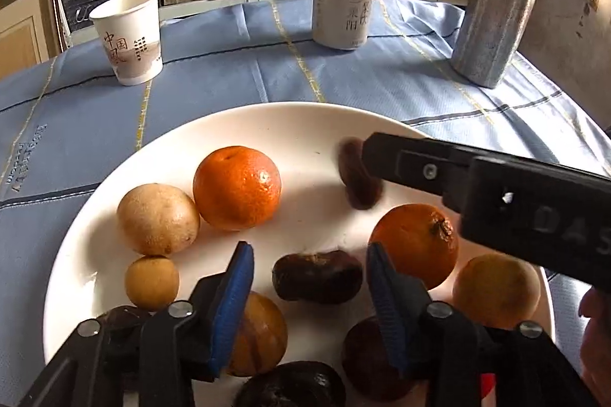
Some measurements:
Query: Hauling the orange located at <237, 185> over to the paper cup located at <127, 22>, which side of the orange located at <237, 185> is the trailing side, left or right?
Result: right
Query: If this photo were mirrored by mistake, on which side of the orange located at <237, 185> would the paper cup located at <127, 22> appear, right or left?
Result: right
